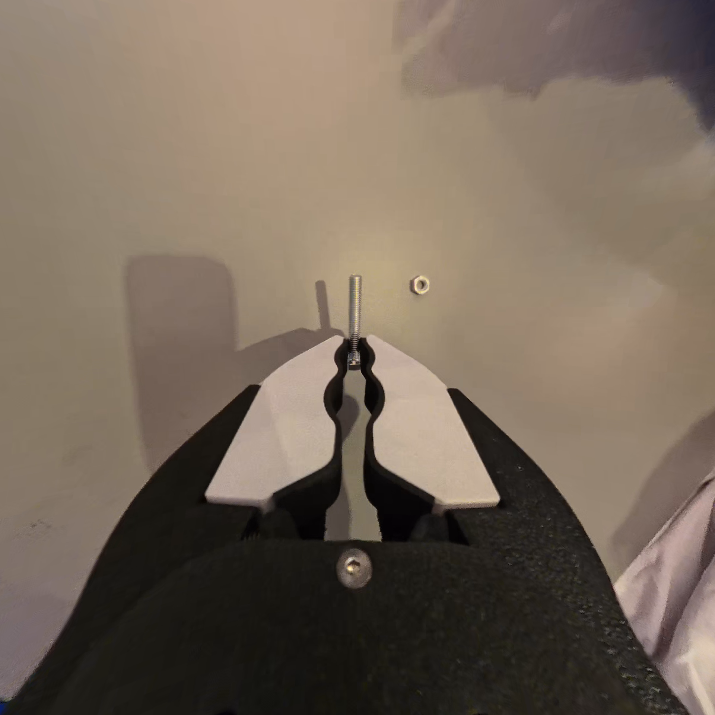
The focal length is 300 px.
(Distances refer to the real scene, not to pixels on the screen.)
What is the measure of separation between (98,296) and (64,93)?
0.086m

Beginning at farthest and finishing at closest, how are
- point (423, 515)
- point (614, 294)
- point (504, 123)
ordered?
point (614, 294)
point (504, 123)
point (423, 515)

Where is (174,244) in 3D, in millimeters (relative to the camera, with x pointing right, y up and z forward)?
(-91, 56, 149)

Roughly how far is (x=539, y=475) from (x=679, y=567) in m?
0.362

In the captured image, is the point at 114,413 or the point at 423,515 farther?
the point at 114,413

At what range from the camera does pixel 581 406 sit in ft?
0.745

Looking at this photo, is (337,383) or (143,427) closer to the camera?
(337,383)

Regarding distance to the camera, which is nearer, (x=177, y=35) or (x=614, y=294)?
(x=177, y=35)

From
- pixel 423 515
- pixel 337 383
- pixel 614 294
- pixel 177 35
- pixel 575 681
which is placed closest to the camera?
pixel 575 681

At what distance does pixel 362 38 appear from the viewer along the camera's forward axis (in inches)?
5.82

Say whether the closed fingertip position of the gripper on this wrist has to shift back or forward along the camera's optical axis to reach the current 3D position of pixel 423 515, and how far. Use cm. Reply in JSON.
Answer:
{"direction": "back", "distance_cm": 7.9}

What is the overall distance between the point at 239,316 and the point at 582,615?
0.542 feet

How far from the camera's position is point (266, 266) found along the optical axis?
161mm

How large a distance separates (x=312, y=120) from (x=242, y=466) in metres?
0.166

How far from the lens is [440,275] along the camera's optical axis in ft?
0.598

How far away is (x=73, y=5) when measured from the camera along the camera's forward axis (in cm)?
12.4

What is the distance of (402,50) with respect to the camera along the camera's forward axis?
0.153 metres

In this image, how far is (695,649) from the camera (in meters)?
0.246

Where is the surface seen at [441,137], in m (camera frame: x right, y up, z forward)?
(0.046, 0.121, 0.166)

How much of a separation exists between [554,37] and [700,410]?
30.2 cm

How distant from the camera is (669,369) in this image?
238 millimetres

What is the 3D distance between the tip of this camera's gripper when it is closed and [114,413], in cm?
13.4

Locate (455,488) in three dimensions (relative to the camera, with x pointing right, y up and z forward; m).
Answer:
(0.022, -0.029, 0.066)

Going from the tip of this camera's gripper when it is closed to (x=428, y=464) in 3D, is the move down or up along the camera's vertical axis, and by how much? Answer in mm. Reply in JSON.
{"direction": "down", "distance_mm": 33}

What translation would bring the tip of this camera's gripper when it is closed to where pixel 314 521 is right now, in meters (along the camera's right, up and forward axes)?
(-0.027, -0.115, 0.051)

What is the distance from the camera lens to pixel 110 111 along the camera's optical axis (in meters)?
0.133

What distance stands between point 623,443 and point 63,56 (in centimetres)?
41.1
